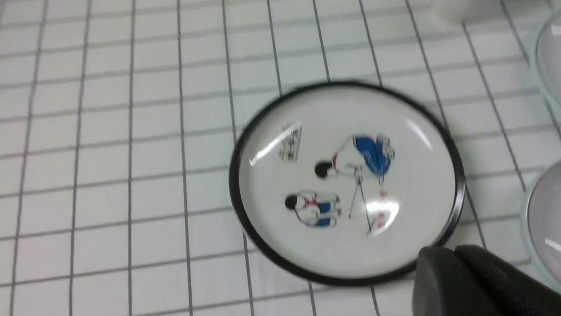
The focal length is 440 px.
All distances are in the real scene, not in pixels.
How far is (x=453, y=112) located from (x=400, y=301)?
0.185 metres

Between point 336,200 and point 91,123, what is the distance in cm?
24.2

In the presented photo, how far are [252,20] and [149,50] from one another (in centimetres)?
11.2

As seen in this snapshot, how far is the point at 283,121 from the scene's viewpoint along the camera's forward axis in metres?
0.401

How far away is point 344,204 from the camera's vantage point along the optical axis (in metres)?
0.376

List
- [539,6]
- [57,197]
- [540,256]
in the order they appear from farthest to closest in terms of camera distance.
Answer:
1. [539,6]
2. [57,197]
3. [540,256]

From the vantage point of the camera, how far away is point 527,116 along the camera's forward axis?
0.416 m

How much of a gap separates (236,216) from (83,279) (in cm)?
13.3

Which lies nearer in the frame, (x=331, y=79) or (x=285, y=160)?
(x=285, y=160)

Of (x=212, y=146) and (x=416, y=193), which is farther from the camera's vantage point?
(x=212, y=146)

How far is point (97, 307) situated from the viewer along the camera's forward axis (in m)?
0.351

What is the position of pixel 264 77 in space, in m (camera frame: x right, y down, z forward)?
(-0.016, -0.080, 0.443)

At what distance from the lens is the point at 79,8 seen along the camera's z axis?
49.0 centimetres

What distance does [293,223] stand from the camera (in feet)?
1.211

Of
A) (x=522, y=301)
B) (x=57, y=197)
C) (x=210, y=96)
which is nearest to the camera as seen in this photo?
(x=522, y=301)

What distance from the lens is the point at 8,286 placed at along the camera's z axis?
0.360 m

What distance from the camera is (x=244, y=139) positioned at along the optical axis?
0.387 meters

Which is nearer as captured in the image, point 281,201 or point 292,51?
point 281,201

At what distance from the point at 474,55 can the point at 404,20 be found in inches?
3.18

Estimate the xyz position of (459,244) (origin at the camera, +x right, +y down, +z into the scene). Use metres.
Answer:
(0.147, 0.071, 0.364)

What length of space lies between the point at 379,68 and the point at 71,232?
0.323m

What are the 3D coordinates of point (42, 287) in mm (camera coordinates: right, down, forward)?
(-192, 105, 359)

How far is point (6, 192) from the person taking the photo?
0.394 m
